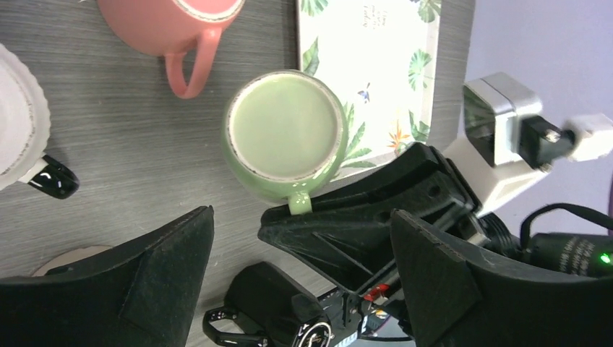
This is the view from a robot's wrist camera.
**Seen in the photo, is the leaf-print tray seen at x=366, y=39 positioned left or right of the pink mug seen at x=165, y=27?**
right

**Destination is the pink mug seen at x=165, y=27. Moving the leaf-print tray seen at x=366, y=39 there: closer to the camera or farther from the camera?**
closer

